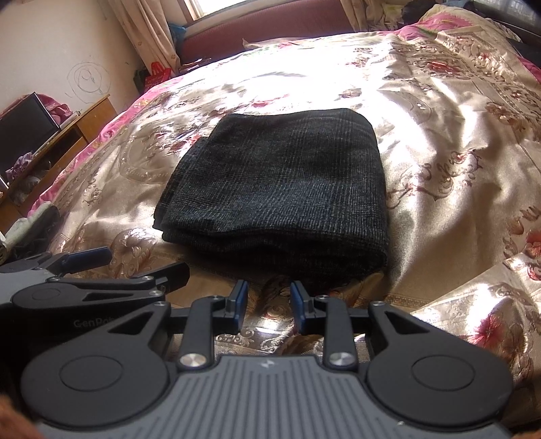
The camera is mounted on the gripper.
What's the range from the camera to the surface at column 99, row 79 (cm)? 175.3
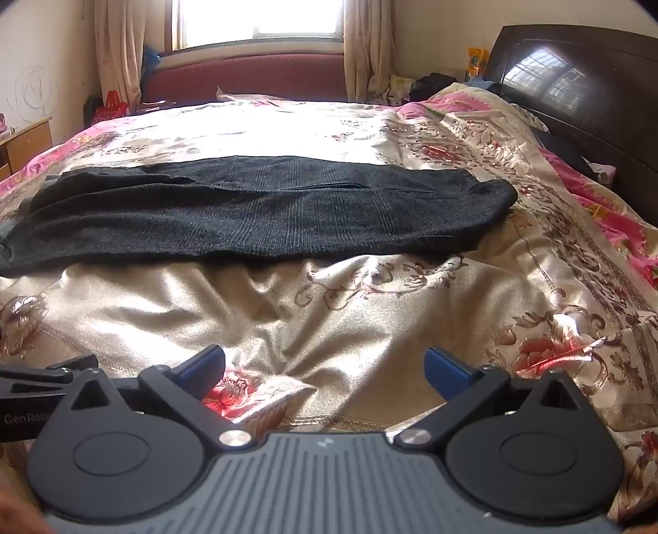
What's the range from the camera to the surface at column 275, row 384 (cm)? 19.7
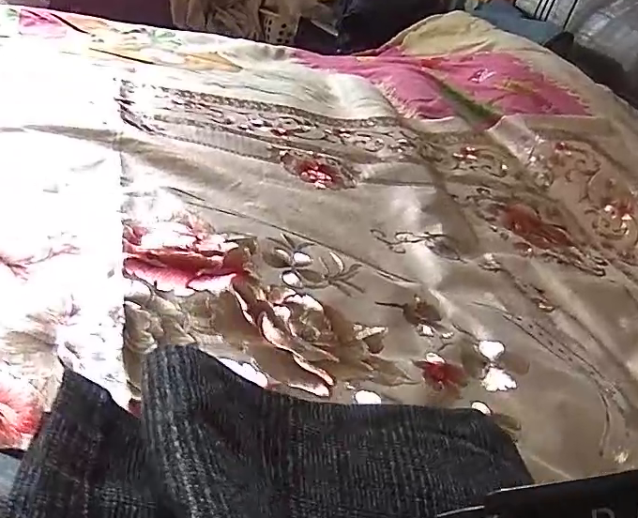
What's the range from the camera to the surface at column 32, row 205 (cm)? 48.2
